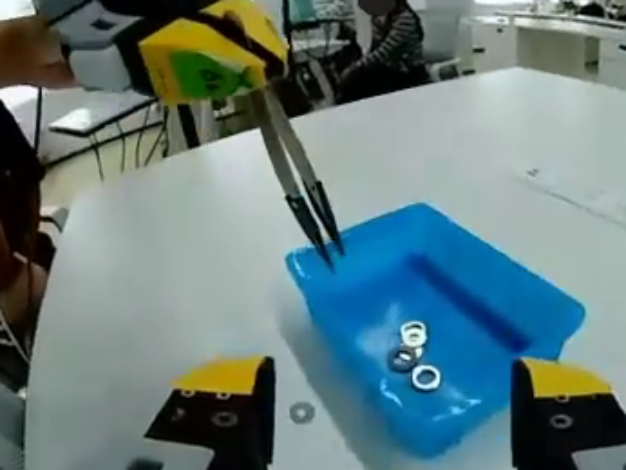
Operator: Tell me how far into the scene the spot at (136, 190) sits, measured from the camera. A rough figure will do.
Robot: 581 mm.
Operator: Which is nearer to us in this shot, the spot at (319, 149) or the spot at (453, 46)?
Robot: The spot at (319, 149).
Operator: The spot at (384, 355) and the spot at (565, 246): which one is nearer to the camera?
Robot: The spot at (384, 355).
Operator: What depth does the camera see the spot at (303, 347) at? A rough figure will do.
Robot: 265 mm.
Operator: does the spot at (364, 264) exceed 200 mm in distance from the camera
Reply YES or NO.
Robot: YES.
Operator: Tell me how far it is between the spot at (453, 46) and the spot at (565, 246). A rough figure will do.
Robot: 2192 mm.
